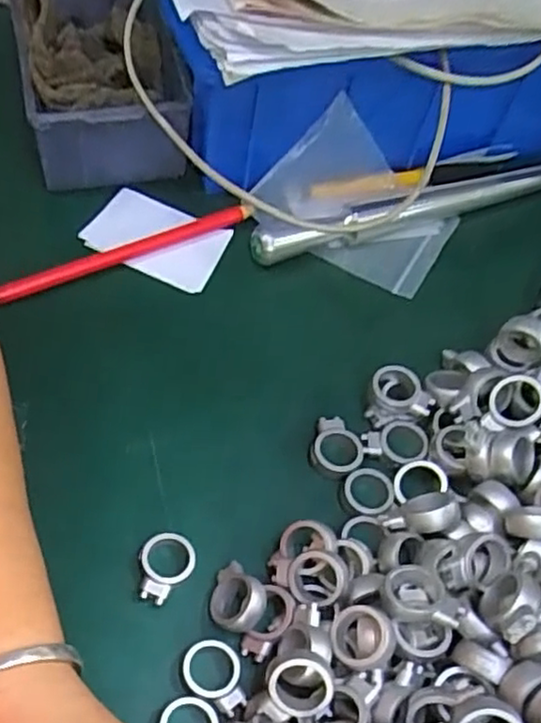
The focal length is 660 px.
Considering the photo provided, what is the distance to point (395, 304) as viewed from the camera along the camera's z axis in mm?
423

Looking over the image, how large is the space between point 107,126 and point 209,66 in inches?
2.74

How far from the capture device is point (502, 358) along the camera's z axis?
385mm

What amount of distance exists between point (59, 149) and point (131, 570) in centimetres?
26.3

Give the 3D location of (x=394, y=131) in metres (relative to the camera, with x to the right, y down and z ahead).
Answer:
(0.071, -0.132, 0.452)

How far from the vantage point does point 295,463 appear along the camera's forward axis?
0.347 meters

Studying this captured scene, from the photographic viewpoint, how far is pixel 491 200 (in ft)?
1.563

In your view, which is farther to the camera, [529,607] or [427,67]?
[427,67]

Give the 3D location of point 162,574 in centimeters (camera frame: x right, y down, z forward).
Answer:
(-5.0, 10.0, 29.4)

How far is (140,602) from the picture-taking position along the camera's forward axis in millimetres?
289

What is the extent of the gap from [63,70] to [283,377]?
213 millimetres

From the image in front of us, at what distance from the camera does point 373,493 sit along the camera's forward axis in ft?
1.109

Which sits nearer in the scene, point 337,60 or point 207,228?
point 337,60

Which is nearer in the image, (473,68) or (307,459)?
(307,459)

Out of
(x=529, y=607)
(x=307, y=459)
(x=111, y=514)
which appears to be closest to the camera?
(x=529, y=607)

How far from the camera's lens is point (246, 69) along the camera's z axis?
36.0 cm

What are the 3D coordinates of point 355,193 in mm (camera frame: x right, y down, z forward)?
(51, -100, 460)

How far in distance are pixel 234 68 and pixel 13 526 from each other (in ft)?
0.804

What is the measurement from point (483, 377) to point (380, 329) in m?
0.070

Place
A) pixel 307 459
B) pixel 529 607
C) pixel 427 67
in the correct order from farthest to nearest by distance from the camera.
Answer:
pixel 427 67 → pixel 307 459 → pixel 529 607

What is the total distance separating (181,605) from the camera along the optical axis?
29.2cm

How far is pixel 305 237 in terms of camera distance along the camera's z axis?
422 millimetres
